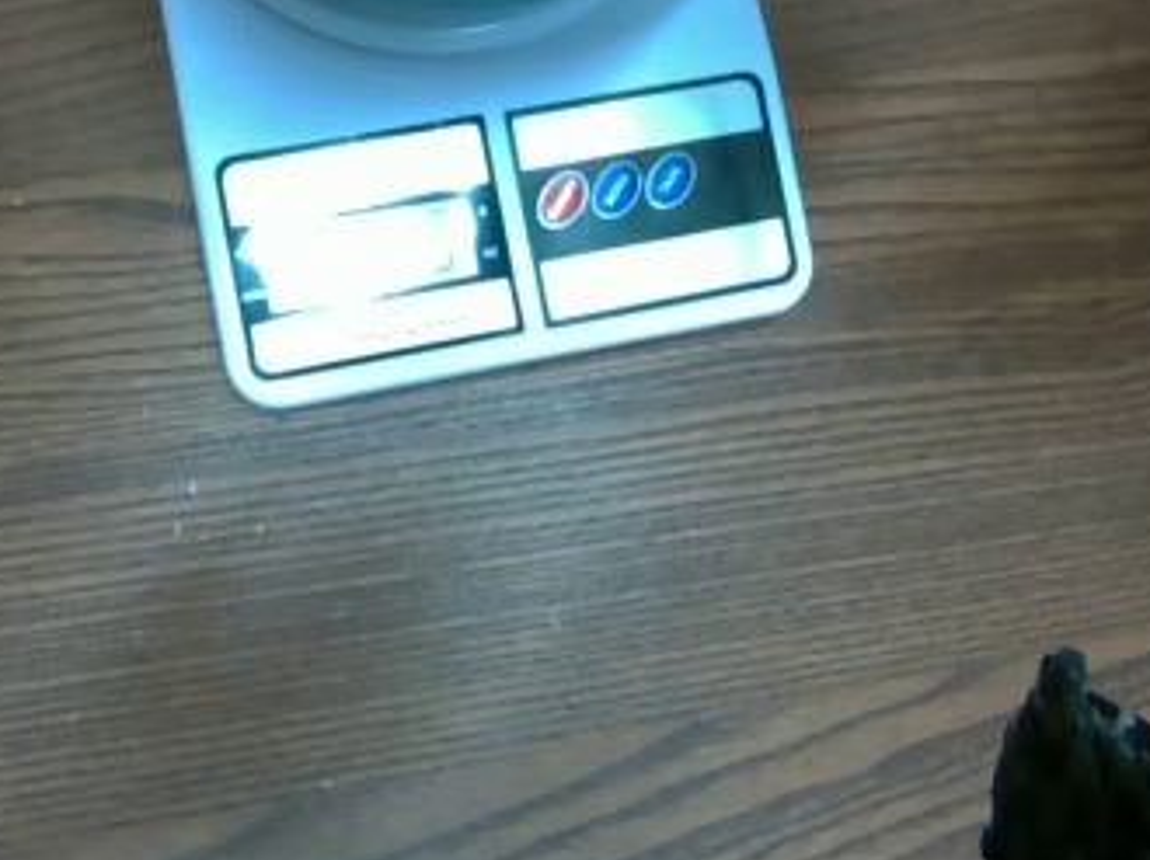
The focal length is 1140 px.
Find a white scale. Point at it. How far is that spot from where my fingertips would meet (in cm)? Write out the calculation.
Where the fingertips would meet: pixel (471, 737), depth ≈ 9.5 cm
White scale: pixel (496, 193), depth ≈ 28.6 cm
Ahead = object depth - fingertip depth = 28.6 - 9.5 = 19.1 cm
Right of the fingertips ≈ 0.4 cm
Down from the fingertips ≈ -7.0 cm
Straight-line distance = √(ahead² + right² + down²) = √(19.1² + 0.4² + (-7.0)²) = 20.3 cm
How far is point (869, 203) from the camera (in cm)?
31.5
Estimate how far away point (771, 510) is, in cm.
29.9
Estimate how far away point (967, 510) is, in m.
0.304
